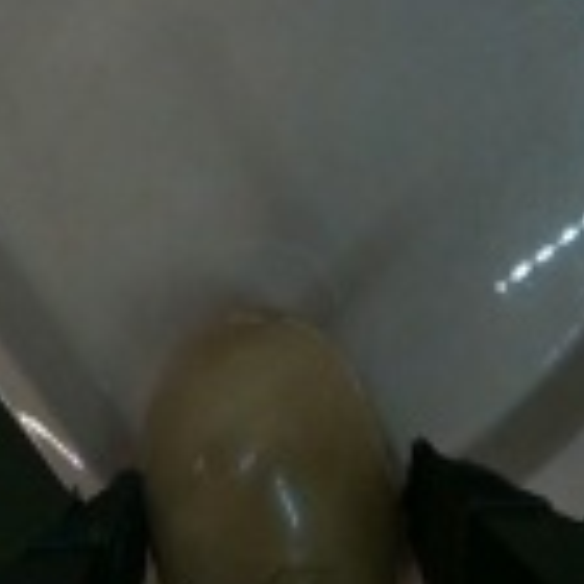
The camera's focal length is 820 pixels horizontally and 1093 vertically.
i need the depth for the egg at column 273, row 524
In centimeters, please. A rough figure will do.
Approximately 12 centimeters.

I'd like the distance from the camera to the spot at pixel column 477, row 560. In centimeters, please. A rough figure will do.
About 12 centimeters from the camera.

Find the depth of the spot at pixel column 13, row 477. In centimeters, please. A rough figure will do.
Approximately 16 centimeters.

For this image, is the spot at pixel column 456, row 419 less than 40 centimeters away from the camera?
Yep

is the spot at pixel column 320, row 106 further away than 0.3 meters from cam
Nope

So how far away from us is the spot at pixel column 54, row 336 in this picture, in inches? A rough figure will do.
Looks like 6 inches.

